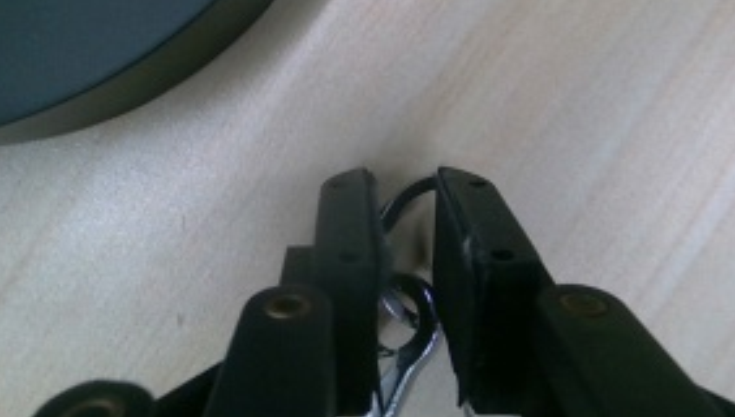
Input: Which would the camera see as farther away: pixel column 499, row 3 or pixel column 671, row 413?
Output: pixel column 499, row 3
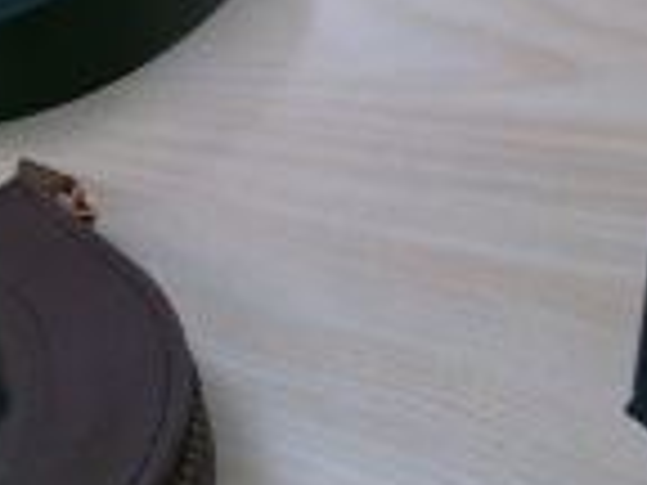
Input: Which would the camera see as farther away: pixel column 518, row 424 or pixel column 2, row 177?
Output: pixel column 2, row 177
